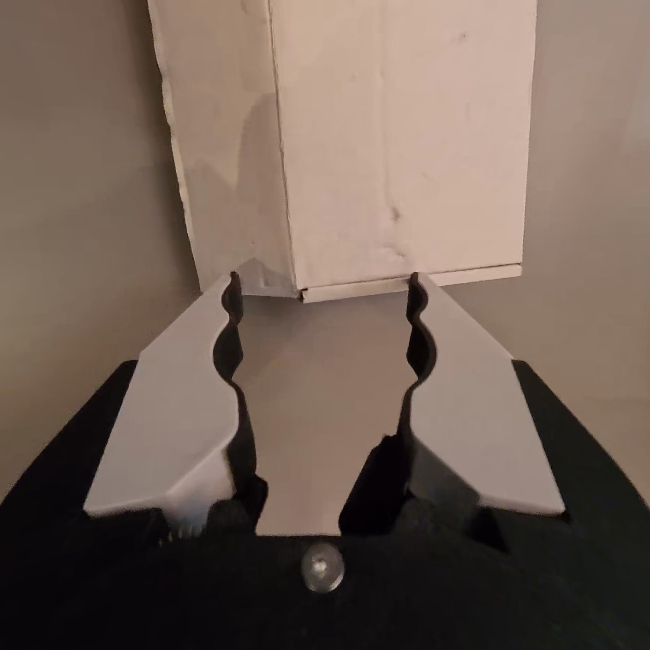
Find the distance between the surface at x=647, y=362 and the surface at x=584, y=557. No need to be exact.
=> 32 centimeters
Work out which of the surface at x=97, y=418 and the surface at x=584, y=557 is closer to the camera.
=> the surface at x=584, y=557
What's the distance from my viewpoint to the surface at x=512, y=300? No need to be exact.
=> 24 centimeters
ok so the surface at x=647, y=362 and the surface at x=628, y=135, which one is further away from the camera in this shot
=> the surface at x=647, y=362
